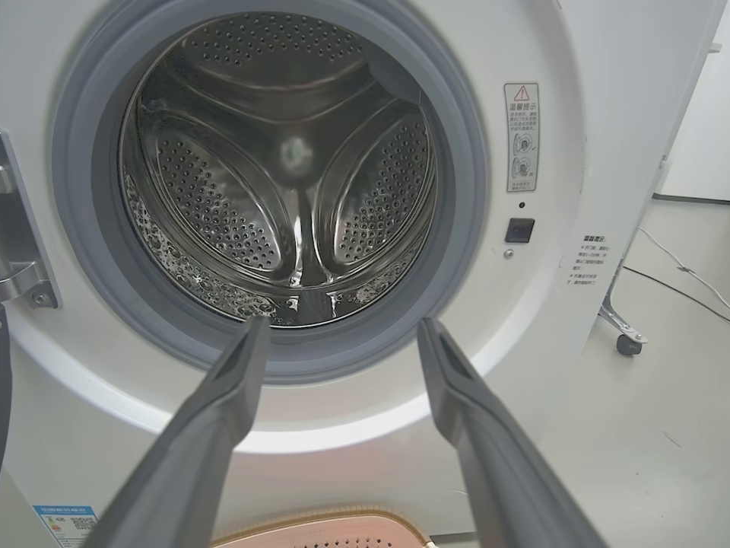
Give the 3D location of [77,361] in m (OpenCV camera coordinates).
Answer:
(-0.252, 0.078, 0.306)

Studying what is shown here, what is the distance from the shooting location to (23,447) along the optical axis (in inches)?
12.53

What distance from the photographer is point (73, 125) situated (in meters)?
0.23

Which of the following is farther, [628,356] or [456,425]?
[628,356]

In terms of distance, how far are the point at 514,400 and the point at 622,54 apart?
307mm

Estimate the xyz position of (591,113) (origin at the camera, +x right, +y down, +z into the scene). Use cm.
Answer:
(15.7, -11.1, 25.8)

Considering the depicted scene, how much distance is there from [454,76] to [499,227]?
12.4 cm

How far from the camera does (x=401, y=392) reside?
0.38 meters

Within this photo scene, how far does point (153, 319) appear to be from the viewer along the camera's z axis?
0.30m

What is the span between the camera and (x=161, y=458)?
6.1 centimetres

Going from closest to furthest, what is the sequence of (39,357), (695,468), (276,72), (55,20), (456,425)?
(456,425)
(55,20)
(39,357)
(276,72)
(695,468)

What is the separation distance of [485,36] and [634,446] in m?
0.81

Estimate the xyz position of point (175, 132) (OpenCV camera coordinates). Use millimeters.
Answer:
(-283, -210, 530)

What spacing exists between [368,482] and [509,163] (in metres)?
0.35

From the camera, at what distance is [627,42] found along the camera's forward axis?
24.0 cm

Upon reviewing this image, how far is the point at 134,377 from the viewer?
1.062ft

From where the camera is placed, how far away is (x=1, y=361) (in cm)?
23.7

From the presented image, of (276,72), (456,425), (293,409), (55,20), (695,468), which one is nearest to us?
(456,425)

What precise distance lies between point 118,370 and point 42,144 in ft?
0.64

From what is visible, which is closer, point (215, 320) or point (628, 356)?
point (215, 320)

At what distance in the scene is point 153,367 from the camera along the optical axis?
0.32m

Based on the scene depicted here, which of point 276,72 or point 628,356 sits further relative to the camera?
point 628,356

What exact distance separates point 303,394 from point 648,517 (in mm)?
620
